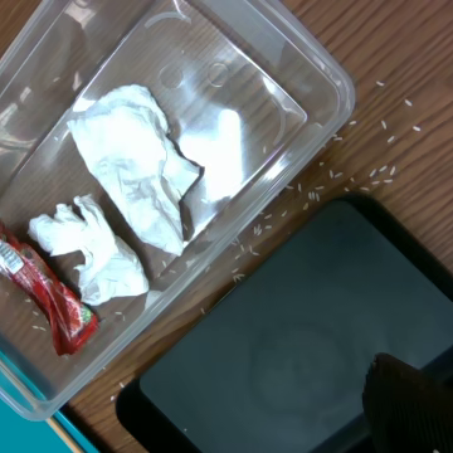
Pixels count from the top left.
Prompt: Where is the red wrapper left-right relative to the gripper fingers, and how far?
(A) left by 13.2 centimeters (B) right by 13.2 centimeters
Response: (A)

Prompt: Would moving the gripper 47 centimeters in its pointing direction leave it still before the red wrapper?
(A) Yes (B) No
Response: (B)

